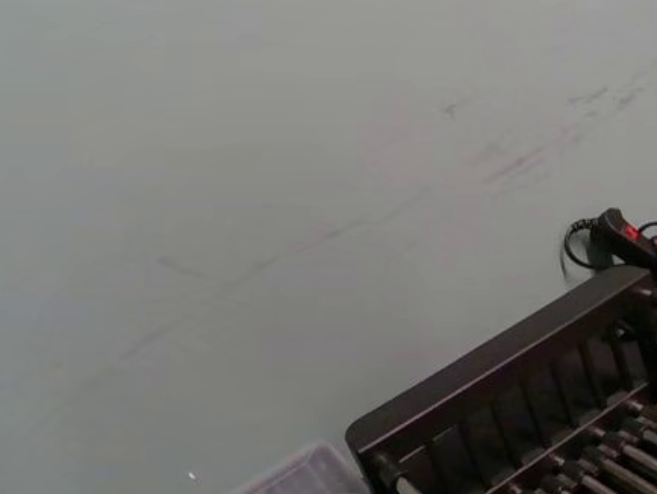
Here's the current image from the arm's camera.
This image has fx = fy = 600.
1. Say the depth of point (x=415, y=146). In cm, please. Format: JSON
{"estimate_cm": 43.1}
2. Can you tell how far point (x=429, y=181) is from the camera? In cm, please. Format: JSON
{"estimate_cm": 44.1}
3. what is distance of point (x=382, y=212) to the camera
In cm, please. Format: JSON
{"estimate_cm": 43.4}
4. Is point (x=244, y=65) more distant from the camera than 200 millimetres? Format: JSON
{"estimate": true}
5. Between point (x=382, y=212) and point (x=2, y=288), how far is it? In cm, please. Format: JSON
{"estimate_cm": 25.0}
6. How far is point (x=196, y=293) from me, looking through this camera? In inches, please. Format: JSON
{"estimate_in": 16.1}
